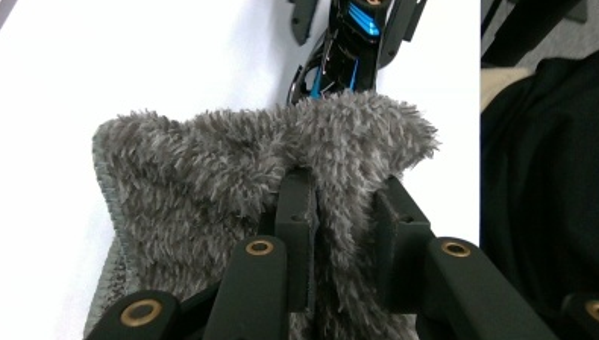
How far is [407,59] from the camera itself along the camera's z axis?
8.43 inches

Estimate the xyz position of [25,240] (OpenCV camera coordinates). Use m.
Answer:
(-0.133, 0.034, 0.161)

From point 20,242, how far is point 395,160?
0.180 m

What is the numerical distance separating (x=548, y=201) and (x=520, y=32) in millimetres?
290

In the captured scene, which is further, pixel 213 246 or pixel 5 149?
pixel 5 149

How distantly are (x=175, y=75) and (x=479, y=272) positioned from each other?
7.27 inches

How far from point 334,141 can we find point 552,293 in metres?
0.276

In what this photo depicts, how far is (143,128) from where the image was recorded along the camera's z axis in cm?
9.4

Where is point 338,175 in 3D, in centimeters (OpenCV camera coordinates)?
(1.0, 0.1, 8.4)

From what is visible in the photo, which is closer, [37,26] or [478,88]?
[37,26]

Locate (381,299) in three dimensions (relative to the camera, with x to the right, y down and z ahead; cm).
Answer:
(1.9, 3.1, 7.7)

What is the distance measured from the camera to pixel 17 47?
184mm

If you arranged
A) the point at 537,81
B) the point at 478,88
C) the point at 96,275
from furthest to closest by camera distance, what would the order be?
1. the point at 537,81
2. the point at 478,88
3. the point at 96,275

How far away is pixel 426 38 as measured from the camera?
0.221 metres

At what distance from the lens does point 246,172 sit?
91 millimetres

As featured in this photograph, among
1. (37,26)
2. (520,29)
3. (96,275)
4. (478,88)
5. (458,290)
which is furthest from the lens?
(520,29)

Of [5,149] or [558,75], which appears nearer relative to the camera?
[5,149]

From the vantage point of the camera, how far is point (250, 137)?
0.308 ft

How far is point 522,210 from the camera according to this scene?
0.878ft

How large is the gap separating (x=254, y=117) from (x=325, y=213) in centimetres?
3.4

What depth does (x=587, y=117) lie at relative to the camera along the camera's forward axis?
26.6 cm

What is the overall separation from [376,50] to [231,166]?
0.090 meters

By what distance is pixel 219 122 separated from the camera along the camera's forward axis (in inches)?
3.71
